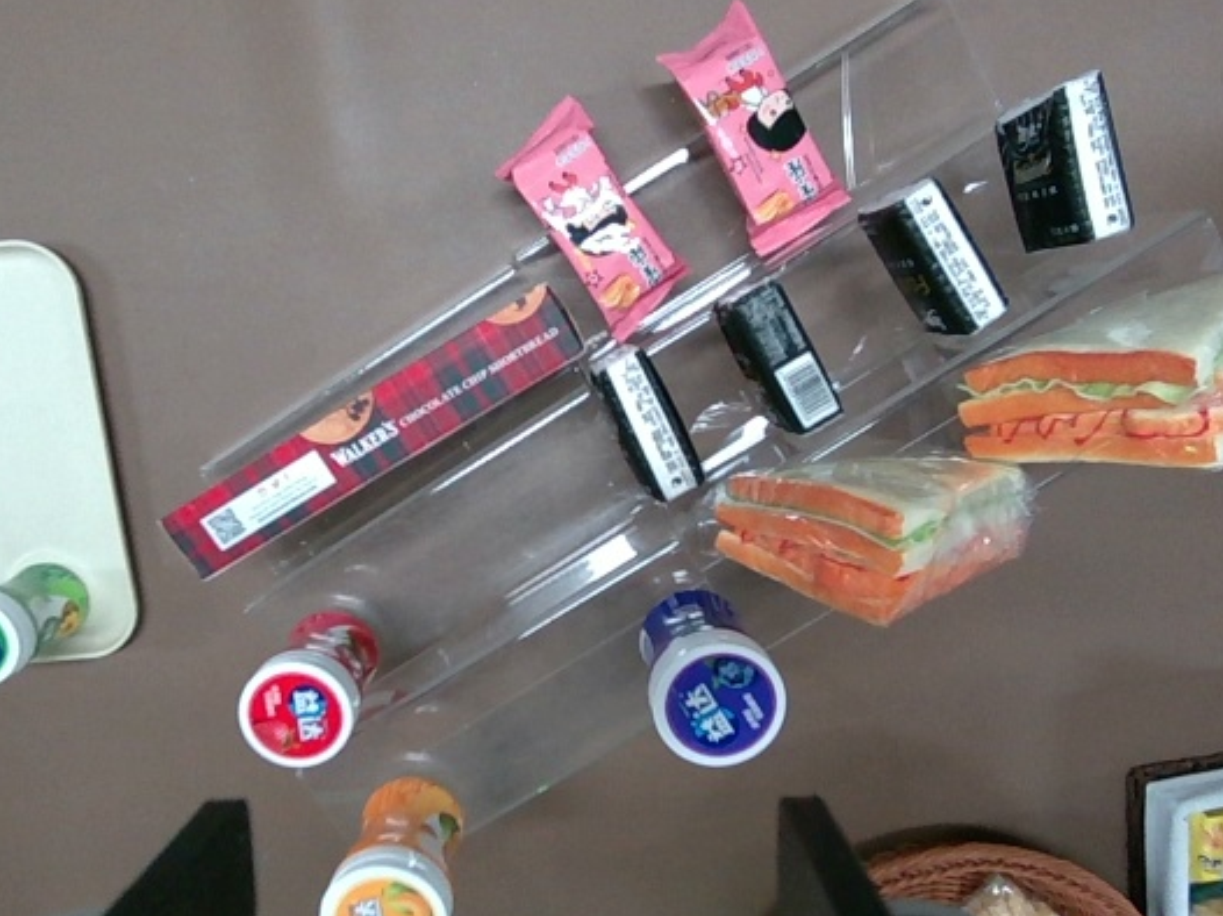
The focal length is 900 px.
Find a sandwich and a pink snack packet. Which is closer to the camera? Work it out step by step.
Sandwich: at (873, 538), depth ~ 33.5 cm
Pink snack packet: at (561, 173), depth ~ 48.2 cm
Comparison: 33.5 < 48.2
Answer: sandwich
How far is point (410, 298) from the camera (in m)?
0.56
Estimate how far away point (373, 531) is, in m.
0.57
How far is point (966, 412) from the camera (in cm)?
42.1
